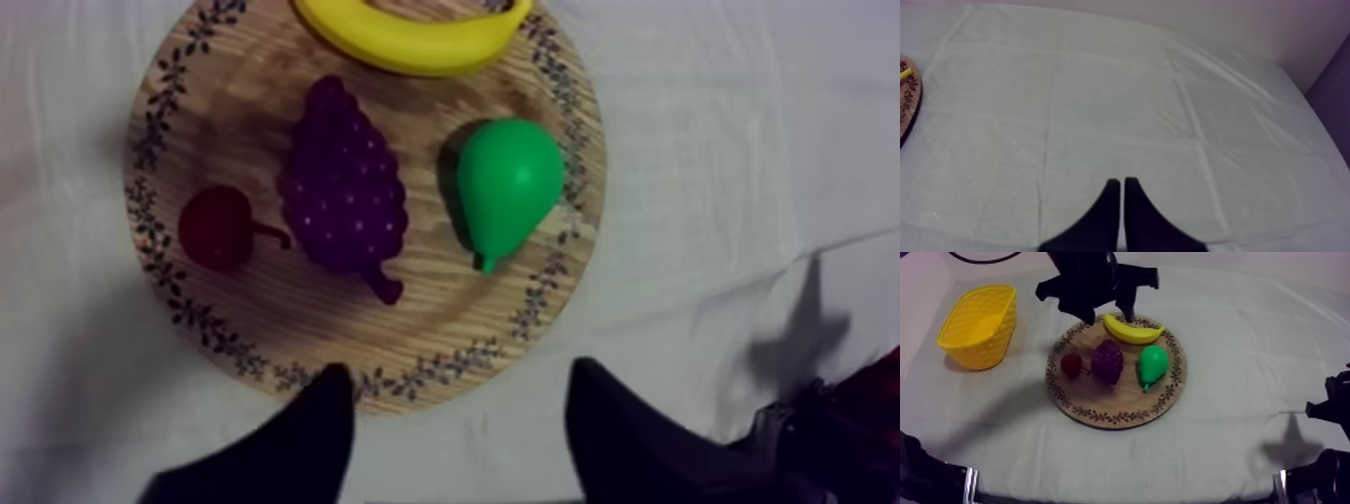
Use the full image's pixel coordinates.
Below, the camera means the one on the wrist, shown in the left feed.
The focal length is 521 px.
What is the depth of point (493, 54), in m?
0.30
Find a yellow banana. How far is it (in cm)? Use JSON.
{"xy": [414, 35], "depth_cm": 28.7}
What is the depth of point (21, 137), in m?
0.27
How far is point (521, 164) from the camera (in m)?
0.29
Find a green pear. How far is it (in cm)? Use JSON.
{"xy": [509, 175], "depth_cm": 28.7}
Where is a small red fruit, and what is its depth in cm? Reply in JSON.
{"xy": [214, 227], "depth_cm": 27.2}
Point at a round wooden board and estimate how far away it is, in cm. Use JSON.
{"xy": [414, 308], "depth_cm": 34.7}
